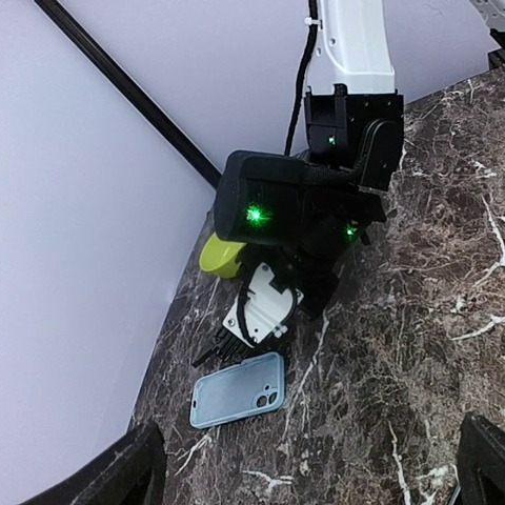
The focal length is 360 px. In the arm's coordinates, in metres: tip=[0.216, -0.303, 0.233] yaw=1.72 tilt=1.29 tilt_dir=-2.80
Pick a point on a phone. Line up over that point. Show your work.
Phone: at (245, 389)
Going straight down, the gripper lands at: (465, 494)
Error right in the picture: about -0.234 m
Error up in the picture: about 0.161 m
Picture right, in the arm's axes = (cos(yaw), sin(yaw)) = (cos(1.72), sin(1.72)) = (-0.149, 0.989)
Picture up, in the arm's axes = (-sin(yaw), cos(yaw)) = (-0.989, -0.149)
Move = error right * picture right + error up * picture up = -0.234 * (-0.149, 0.989) + 0.161 * (-0.989, -0.149) = (-0.124, -0.255) m
Goal = tip + move = (0.216, -0.303) + (-0.124, -0.255) = (0.092, -0.558) m
Length of the move = sqrt((-0.124)^2 + (-0.255)^2) = 0.284 m
Already lined up (within 0.02 m)? 0.284 >= 0.02, so no
